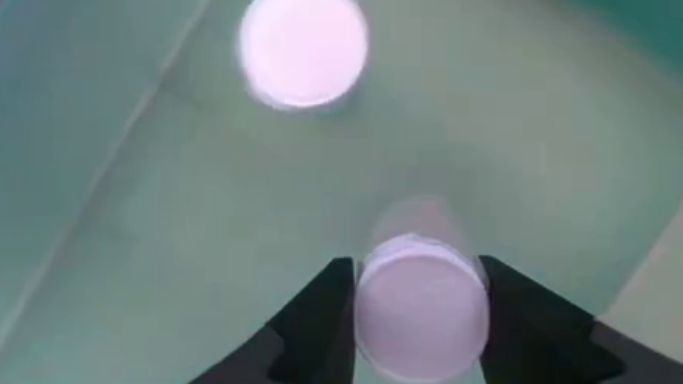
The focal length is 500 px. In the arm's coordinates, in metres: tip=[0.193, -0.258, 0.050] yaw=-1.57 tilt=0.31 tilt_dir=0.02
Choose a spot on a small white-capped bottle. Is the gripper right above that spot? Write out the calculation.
Small white-capped bottle: pixel (417, 305)
Spot straight below the gripper: (420, 284)
Offset right in the picture ~ -0.001 m
Offset up in the picture ~ 0.000 m
Picture right, in the arm's axes = (cos(yaw), sin(yaw)) = (cos(-1.57), sin(-1.57)) = (0.001, -1.000)
Picture up, in the arm's axes = (-sin(yaw), cos(yaw)) = (1.000, 0.001)
Move = offset right * picture right + offset up * picture up = -0.001 * (0.001, -1.000) + 0.000 * (1.000, 0.001) = (0.000, 0.001) m
New position = tip + move = (0.193, -0.258) + (0.000, 0.001) = (0.193, -0.257) m
Length of the move = sqrt(0.000**2 + 0.001**2) = 0.001 m
Lined up (within 0.02 m)? 0.001 < 0.02, so yes
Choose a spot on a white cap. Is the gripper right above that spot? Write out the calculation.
White cap: pixel (371, 325)
Spot straight below the gripper: (420, 284)
Offset right in the picture ~ -0.010 m
Offset up in the picture ~ -0.004 m
Picture right, in the arm's axes = (cos(yaw), sin(yaw)) = (cos(-1.57), sin(-1.57)) = (0.001, -1.000)
Picture up, in the arm's axes = (-sin(yaw), cos(yaw)) = (1.000, 0.001)
Move = offset right * picture right + offset up * picture up = -0.010 * (0.001, -1.000) + (-0.004) * (1.000, 0.001) = (-0.004, 0.010) m
New position = tip + move = (0.193, -0.258) + (-0.004, 0.010) = (0.189, -0.248) m
Length of the move = sqrt((-0.004)**2 + 0.010**2) = 0.011 m
Lined up (within 0.02 m)? 0.011 < 0.02, so yes
